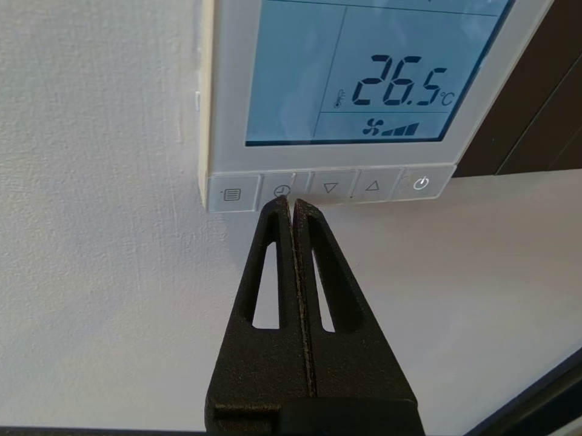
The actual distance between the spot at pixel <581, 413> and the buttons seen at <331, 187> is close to 32.8 inches.
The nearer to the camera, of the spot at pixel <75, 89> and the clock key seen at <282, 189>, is the spot at pixel <75, 89>.
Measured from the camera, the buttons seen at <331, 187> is 5.0 inches away.
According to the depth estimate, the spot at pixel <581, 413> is 27.9 inches from the camera.
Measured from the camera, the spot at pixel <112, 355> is 7.3 inches away.
